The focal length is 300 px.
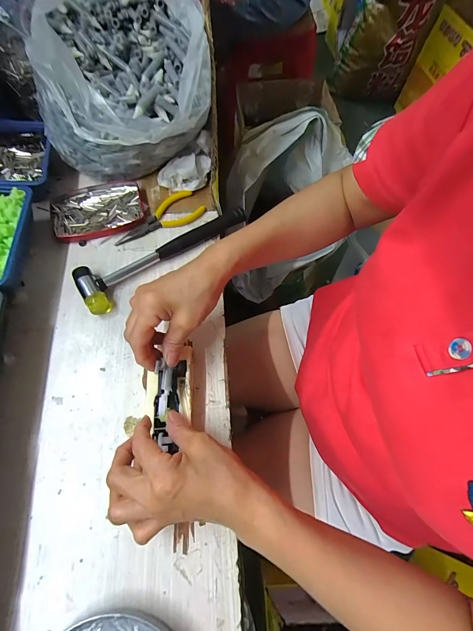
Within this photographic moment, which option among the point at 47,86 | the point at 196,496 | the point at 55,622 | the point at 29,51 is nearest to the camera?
the point at 196,496

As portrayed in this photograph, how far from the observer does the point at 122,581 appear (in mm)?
267

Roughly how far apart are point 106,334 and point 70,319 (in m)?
0.051

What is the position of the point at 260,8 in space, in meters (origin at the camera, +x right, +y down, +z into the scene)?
(0.072, -0.927, 0.884)

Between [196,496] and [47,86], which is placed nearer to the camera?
[196,496]

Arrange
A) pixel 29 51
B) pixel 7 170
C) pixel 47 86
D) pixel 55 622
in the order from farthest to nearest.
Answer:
pixel 7 170, pixel 47 86, pixel 29 51, pixel 55 622

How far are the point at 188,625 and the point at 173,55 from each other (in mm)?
596

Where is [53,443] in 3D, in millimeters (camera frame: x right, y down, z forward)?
(-185, 128, 306)

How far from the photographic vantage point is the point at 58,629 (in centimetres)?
25.2

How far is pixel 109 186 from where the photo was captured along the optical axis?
0.426 m

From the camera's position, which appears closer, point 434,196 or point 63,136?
point 434,196

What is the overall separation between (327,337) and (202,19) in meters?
0.414

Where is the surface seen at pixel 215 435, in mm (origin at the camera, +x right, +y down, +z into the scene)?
(-22, 121, 312)

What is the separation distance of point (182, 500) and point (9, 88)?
57.3cm

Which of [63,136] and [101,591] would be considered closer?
[101,591]

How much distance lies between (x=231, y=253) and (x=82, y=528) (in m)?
0.285

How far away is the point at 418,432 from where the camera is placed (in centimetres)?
20.9

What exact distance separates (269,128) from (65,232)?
0.431 metres

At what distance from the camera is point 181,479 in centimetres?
22.3

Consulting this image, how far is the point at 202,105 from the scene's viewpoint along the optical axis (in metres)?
0.355

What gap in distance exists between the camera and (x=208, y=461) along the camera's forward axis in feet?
0.768

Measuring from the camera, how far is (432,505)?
0.196 metres

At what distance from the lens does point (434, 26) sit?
50.20 inches
